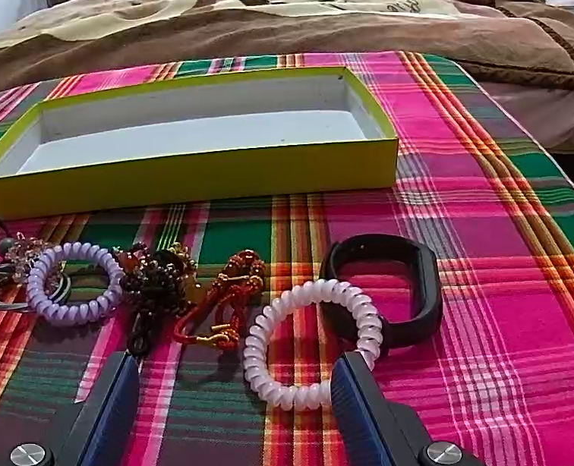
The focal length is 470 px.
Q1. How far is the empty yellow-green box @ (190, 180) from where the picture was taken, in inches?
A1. Roughly 10.5 inches from the viewpoint.

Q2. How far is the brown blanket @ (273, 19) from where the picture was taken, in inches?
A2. Roughly 37.7 inches from the viewpoint.

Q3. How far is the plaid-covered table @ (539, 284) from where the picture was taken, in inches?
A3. Roughly 8.4 inches from the viewpoint.

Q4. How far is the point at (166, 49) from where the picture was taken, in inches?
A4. Roughly 32.9 inches from the viewpoint.

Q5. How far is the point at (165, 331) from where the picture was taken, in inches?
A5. Roughly 7.7 inches from the viewpoint.

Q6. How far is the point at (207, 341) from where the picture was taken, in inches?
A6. Roughly 6.9 inches from the viewpoint.

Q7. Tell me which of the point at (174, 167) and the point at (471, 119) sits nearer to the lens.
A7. The closer one is the point at (174, 167).

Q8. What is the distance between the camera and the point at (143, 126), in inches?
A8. It's roughly 14.8 inches from the lens.

